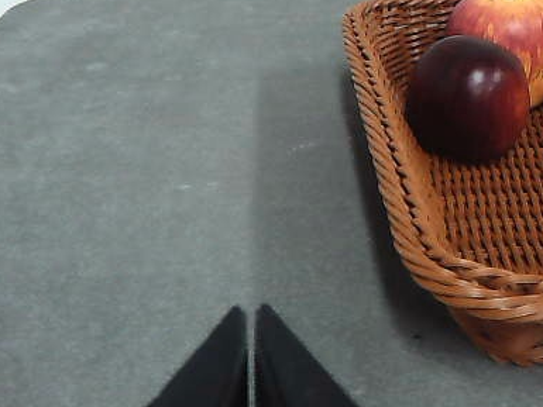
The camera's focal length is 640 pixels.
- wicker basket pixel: x=523, y=283
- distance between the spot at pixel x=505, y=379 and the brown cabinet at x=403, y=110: not in frame
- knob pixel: no knob in view
